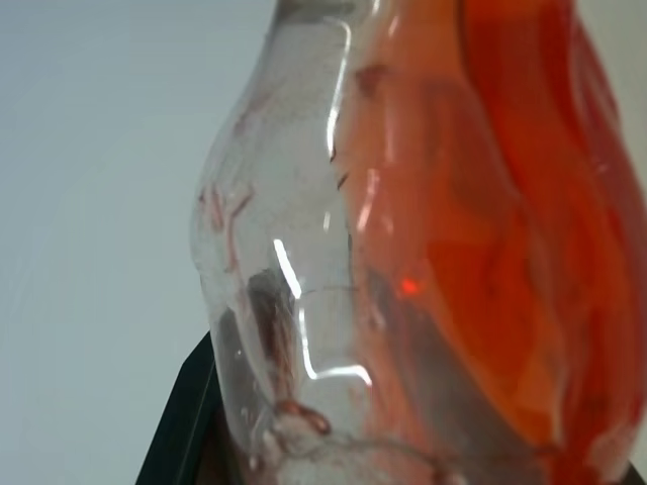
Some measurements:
Operator: Check whether the distance from the camera to the spot at pixel (177, 438) is below 2.4 cm. Yes or no?
Robot: no
Operator: How far does the camera sit from the spot at pixel (195, 413)?
Robot: It's 6.0 cm away.
Operator: From the camera, how far is the spot at pixel (208, 432)?
Robot: Approximately 6.5 cm.
Operator: What's the camera depth reading for the spot at pixel (208, 414)?
Robot: Somewhere near 6.7 cm.
